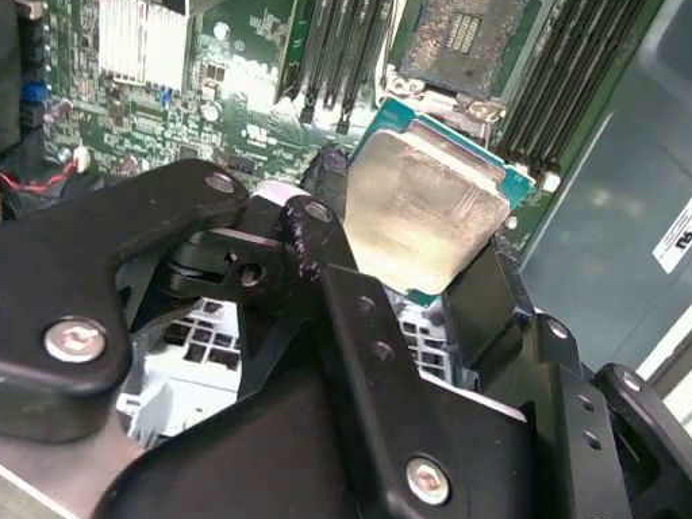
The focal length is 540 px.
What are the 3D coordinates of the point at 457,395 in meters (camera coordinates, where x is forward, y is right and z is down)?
(0.089, 0.019, 0.023)

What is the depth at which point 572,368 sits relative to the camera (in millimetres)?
107

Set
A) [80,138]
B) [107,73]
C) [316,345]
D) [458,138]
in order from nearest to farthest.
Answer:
[316,345]
[458,138]
[107,73]
[80,138]

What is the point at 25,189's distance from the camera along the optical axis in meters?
0.303

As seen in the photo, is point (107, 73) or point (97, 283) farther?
point (107, 73)

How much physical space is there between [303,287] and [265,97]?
230 mm

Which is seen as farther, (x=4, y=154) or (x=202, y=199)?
(x=4, y=154)

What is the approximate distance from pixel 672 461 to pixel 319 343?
6.7cm

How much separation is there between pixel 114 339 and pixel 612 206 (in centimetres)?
26.0

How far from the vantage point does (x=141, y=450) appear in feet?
0.210

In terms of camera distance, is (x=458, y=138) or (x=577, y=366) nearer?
(x=577, y=366)

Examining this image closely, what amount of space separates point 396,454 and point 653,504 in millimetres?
62

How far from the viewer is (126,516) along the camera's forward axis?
5.2 centimetres

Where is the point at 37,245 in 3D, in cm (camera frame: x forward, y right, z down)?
(7.1, -4.0, -0.2)

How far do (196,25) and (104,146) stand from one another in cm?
9.7

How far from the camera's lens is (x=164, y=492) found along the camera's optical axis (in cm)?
5.5

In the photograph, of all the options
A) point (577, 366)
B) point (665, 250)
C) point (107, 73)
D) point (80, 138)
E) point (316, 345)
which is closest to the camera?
point (316, 345)

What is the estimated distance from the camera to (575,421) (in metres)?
0.086

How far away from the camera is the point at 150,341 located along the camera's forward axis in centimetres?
31.6

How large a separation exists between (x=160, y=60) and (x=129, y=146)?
0.063 metres

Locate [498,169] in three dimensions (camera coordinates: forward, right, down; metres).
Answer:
(0.138, 0.040, -0.023)

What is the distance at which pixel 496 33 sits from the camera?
27.0 cm

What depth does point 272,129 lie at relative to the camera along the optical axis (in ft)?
1.022
